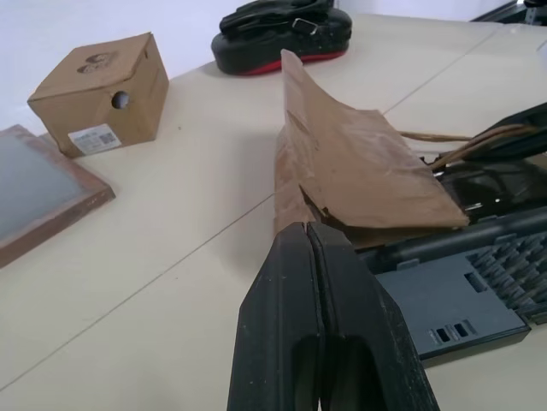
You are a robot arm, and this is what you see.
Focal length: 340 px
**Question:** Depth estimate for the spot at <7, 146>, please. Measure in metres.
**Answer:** The picture puts the spot at <7, 146> at a depth of 0.460 metres.

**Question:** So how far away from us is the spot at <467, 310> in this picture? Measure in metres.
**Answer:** The spot at <467, 310> has a depth from the camera of 0.191 metres.

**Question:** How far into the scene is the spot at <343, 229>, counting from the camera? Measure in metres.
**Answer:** The distance between the camera and the spot at <343, 229> comes out to 0.203 metres.

